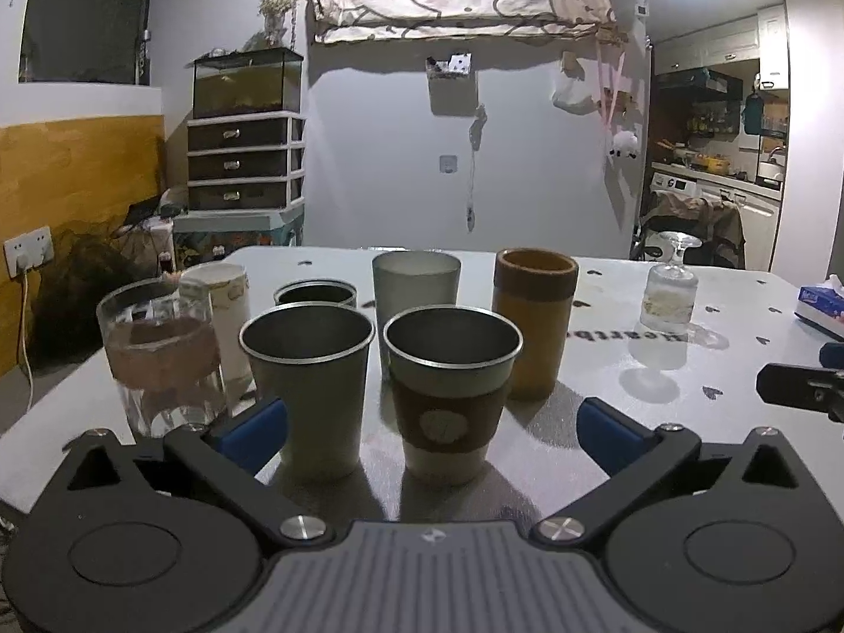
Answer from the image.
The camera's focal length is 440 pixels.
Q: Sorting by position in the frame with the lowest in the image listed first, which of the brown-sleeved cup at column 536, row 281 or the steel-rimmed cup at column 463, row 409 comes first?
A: the steel-rimmed cup
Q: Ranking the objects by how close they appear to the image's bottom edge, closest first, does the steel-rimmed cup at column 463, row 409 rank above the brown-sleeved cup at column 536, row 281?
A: yes
